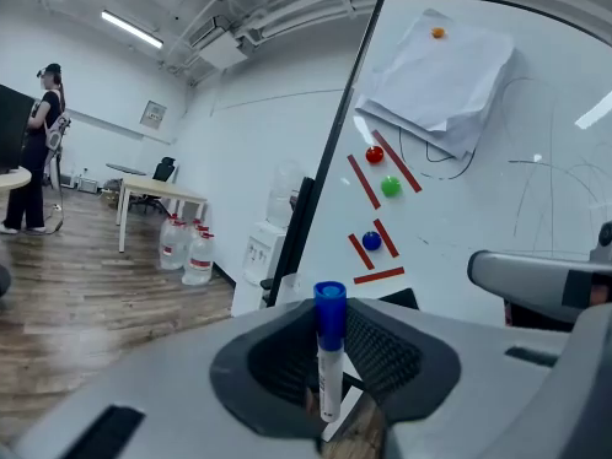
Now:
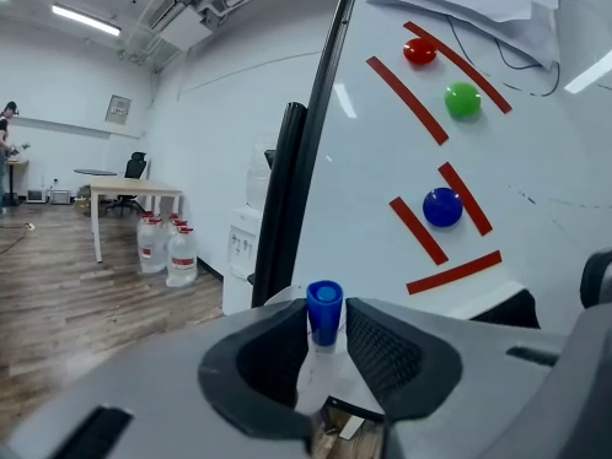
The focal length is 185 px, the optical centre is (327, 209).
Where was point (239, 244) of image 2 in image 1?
[254, 254]
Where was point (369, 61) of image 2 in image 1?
[348, 157]
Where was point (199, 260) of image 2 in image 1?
[215, 265]
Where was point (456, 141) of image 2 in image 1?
[384, 208]
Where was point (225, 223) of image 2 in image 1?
[244, 234]
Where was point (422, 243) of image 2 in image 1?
[362, 257]
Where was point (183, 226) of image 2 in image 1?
[205, 231]
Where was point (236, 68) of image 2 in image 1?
[267, 95]
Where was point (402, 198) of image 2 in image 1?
[354, 234]
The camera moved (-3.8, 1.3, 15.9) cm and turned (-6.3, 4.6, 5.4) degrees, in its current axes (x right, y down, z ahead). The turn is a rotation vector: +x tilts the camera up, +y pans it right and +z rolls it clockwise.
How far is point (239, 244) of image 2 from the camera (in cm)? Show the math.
In image 1: (254, 254)
Lens distortion: too large to triangulate
Estimated depth ≈ 112.4 cm
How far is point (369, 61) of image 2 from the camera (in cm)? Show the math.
In image 1: (348, 157)
Lens distortion: too large to triangulate
Estimated depth ≈ 14.6 cm
